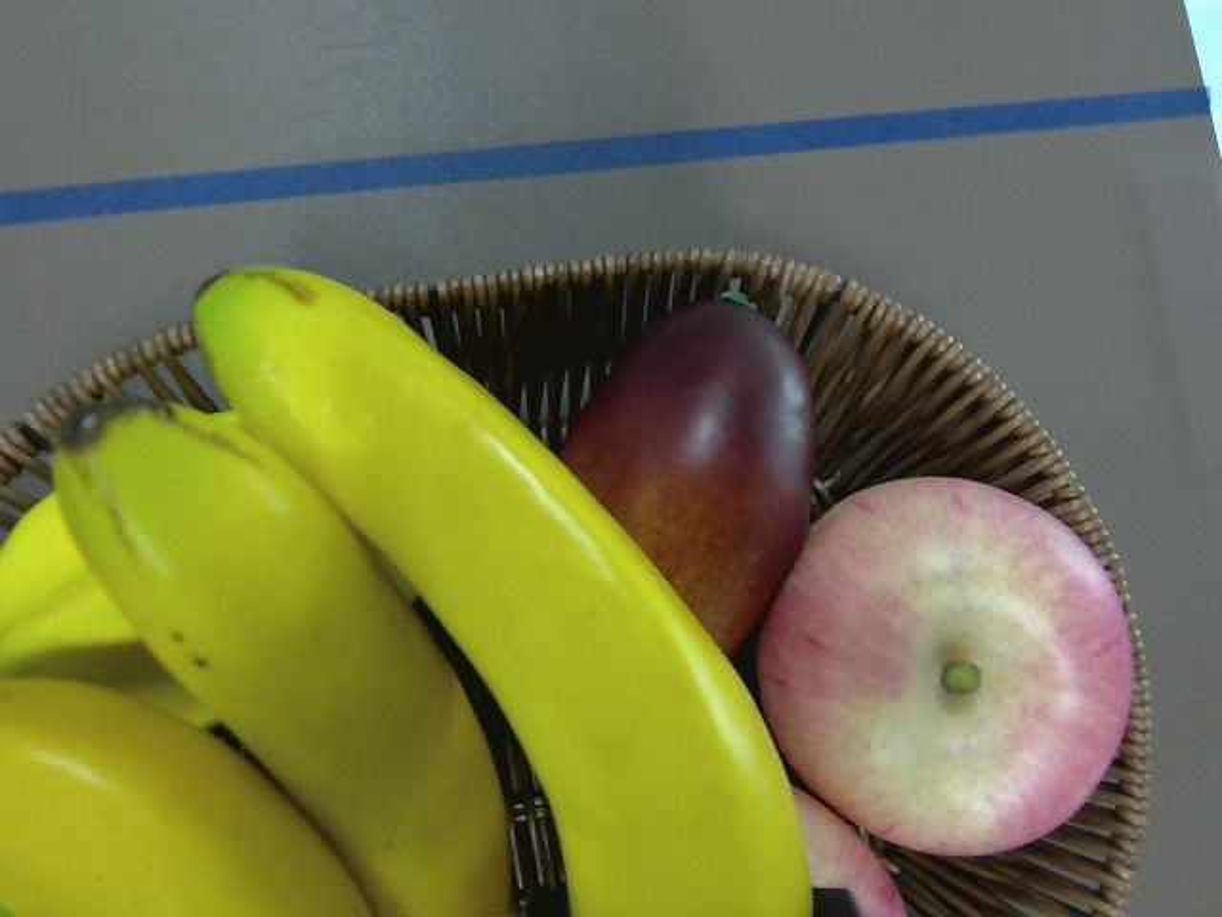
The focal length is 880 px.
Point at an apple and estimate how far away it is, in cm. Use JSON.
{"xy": [944, 658], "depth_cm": 18.6}
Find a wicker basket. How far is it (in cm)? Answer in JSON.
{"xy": [909, 405], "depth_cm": 24.6}
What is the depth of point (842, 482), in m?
0.261
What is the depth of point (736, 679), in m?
0.120
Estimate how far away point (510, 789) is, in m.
0.206
